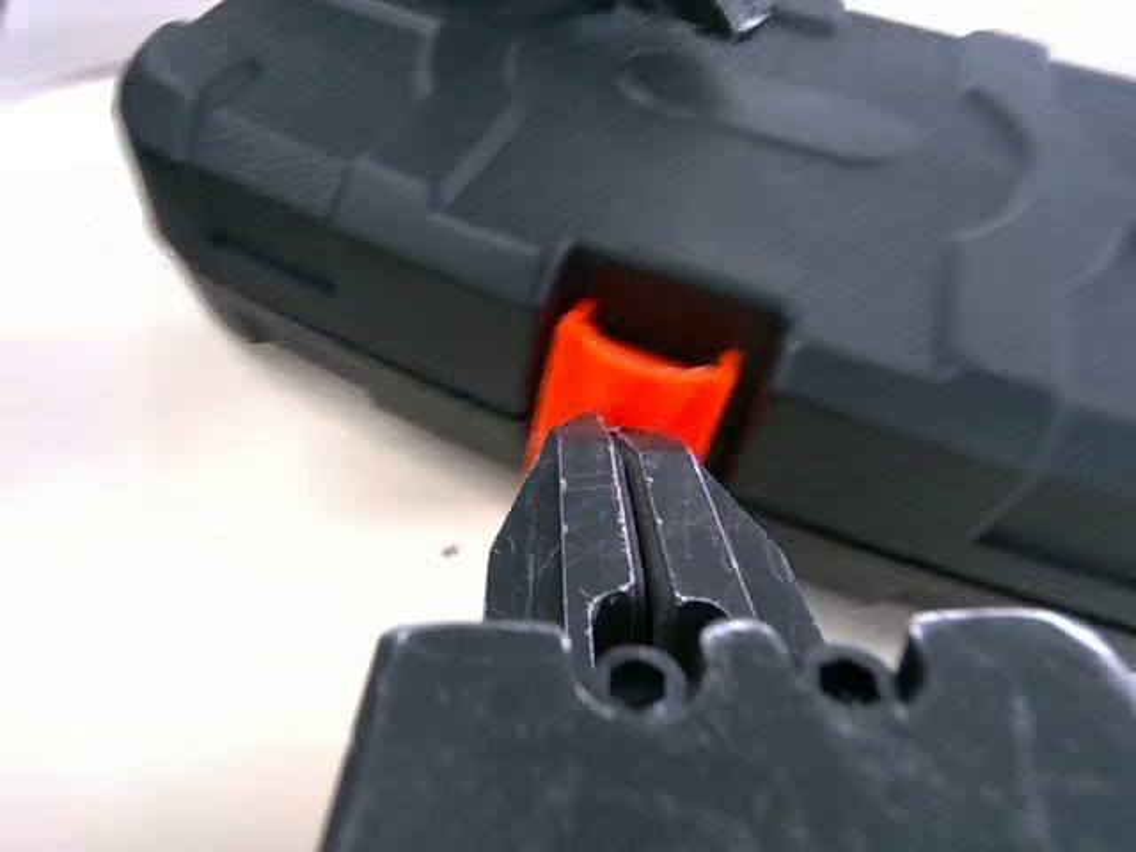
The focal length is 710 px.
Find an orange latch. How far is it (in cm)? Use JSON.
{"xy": [636, 389], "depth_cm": 10.0}
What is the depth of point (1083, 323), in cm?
10.8
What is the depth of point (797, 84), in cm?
14.3
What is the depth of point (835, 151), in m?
0.13
